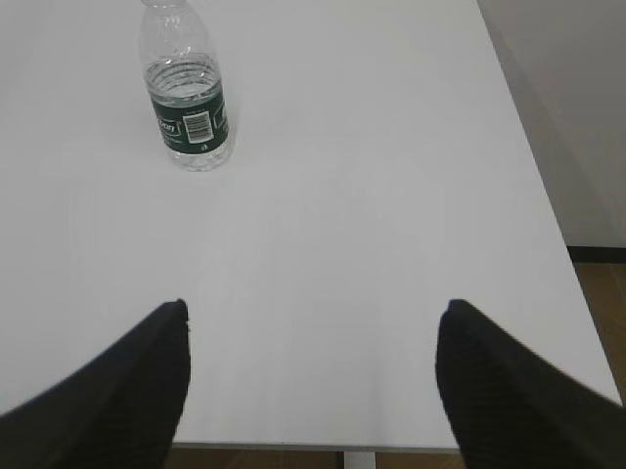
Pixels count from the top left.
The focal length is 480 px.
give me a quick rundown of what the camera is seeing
A clear bottle with a dark green label stands near the upper left of a mostly empty white table, with its top cut off by the frame. Two dark gripper fingers come in from the bottom corners. Some grey wall and a bit of brown floor show past the table's right edge.
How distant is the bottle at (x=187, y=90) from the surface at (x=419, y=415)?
approx. 29.2 cm
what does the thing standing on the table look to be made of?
It looks like clear, see-through plastic.
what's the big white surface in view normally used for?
It's a tabletop, normally used for putting things on or working at.
